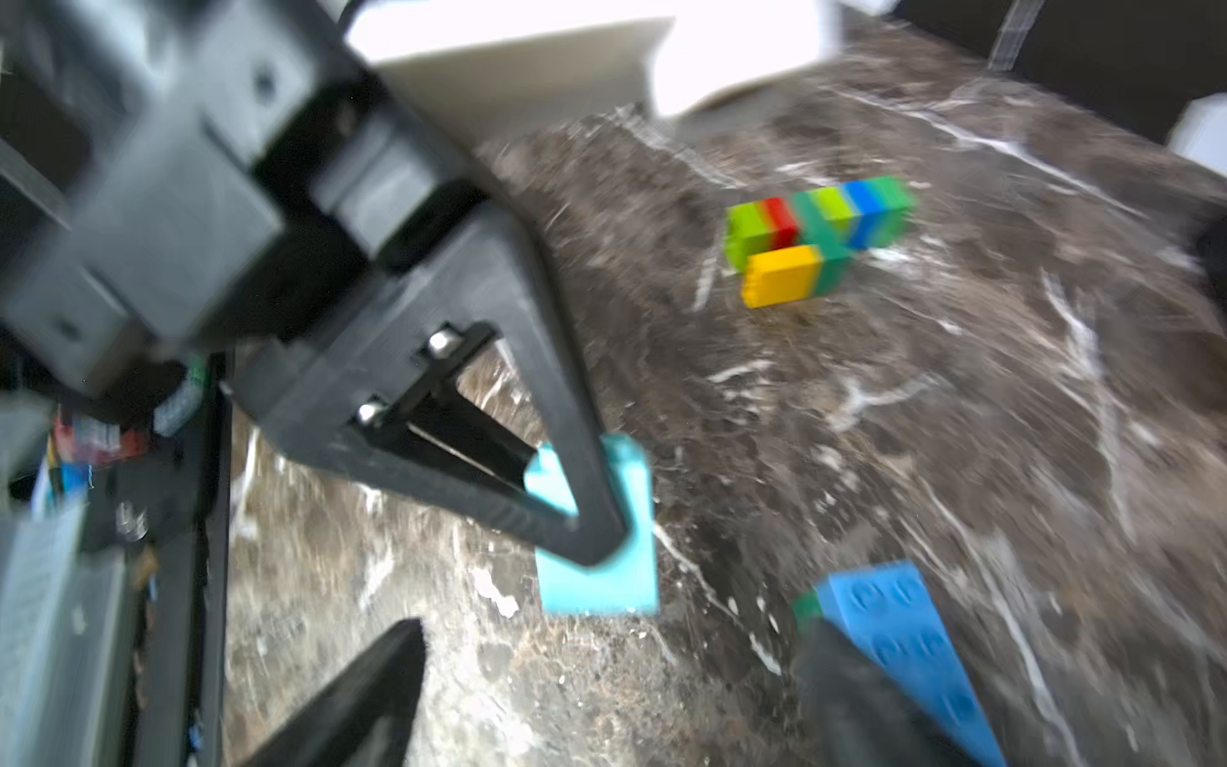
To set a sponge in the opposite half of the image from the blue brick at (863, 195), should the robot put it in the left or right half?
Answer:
Left
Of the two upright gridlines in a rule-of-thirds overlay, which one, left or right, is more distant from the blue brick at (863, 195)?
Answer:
Left
